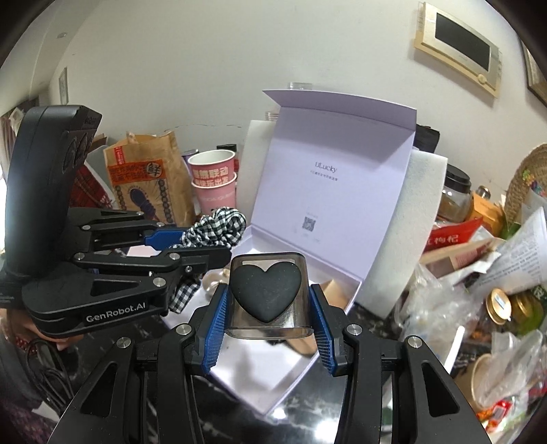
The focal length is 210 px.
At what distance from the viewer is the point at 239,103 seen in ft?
1.681

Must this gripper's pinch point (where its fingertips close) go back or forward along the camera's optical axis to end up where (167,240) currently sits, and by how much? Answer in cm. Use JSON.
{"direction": "forward", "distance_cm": 2.4}

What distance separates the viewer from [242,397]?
0.669ft

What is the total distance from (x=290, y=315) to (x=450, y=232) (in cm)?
27.3

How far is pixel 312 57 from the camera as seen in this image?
362 mm

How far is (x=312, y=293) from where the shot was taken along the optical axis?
0.348 ft

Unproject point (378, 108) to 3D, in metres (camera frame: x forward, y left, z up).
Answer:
(0.203, -0.135, 0.155)

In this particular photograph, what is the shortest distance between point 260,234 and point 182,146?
0.542 meters

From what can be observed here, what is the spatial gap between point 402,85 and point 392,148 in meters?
0.269

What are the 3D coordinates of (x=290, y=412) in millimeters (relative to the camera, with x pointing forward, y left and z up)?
(187, -25, -220)

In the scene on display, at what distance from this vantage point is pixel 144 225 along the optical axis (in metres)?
0.144

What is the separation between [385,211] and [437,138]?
0.124 meters

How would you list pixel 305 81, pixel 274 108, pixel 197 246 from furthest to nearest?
1. pixel 274 108
2. pixel 305 81
3. pixel 197 246

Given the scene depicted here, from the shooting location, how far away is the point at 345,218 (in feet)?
0.932

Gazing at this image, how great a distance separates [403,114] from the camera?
18.4 cm

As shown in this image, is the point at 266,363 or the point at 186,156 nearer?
the point at 266,363

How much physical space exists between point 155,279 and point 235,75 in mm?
596

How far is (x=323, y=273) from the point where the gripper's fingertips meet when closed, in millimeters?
213

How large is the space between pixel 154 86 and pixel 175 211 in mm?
609

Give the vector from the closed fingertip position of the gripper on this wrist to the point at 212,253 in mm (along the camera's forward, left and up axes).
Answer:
(20, 43, 22)

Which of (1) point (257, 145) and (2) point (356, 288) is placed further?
(1) point (257, 145)

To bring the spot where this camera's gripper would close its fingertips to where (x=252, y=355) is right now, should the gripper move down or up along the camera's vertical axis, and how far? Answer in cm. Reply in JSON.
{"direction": "down", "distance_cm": 12.9}

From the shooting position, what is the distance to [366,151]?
25.1cm

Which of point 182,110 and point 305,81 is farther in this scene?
point 182,110

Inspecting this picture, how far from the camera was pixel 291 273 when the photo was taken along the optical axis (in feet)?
0.342

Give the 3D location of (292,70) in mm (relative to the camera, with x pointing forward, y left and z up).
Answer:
(404, -56, 401)

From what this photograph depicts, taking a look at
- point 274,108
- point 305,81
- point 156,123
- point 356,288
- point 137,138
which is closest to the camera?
point 356,288
